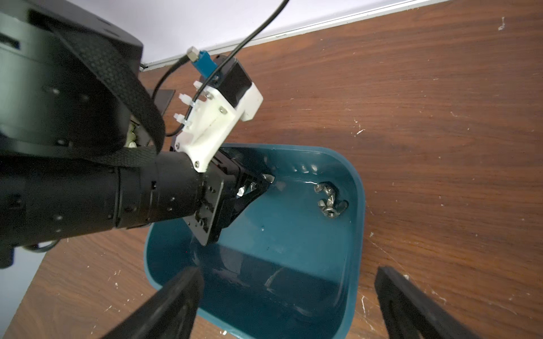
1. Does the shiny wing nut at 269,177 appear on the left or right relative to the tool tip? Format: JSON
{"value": "left"}
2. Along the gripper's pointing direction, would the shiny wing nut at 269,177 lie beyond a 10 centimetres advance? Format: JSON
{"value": true}
